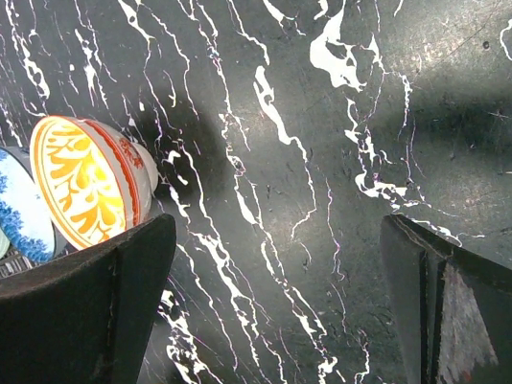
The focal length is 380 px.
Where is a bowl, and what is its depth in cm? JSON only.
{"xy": [96, 176], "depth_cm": 32.8}
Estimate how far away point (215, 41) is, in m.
0.249
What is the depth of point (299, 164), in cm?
24.7
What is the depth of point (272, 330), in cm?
31.2
